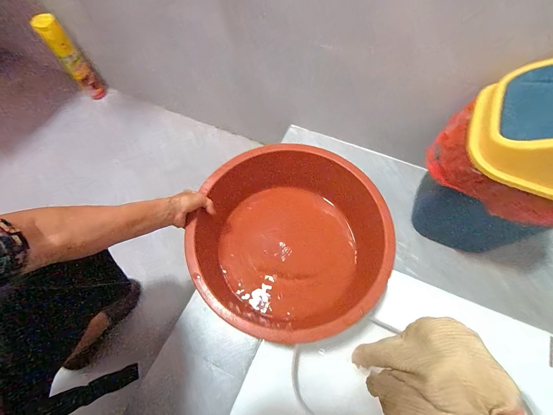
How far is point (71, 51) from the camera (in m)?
0.882
